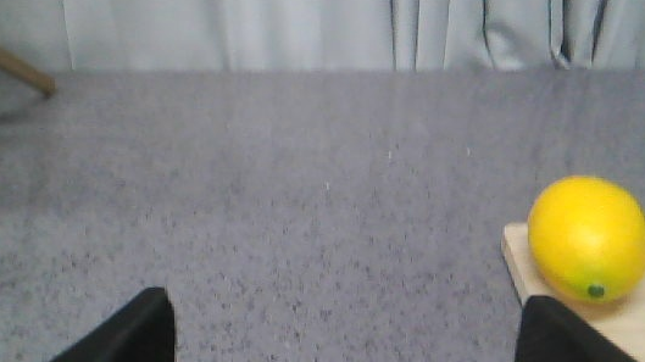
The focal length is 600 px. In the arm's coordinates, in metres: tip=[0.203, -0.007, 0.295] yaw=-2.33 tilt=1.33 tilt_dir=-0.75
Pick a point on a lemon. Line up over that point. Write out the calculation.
Lemon: at (589, 246)
Going straight down, the gripper lands: below the image
Gap right in the image ~ 0.129 m
Gap up in the image ~ 0.164 m
Image right, in the arm's axes = (cos(yaw), sin(yaw)) = (cos(-2.33), sin(-2.33)) = (-0.688, -0.725)
Image up, in the arm's axes = (-sin(yaw), cos(yaw)) = (0.725, -0.688)
Move = gap right * image right + gap up * image up = 0.129 * (-0.688, -0.725) + 0.164 * (0.725, -0.688) = (0.030, -0.206) m
Target = tip + move = (0.203, -0.007) + (0.030, -0.206) = (0.233, -0.213) m
Length of the move = sqrt(0.030**2 + (-0.206)**2) = 0.208 m
Lined up before moving (within 0.02 m)? 0.208 >= 0.02, so no
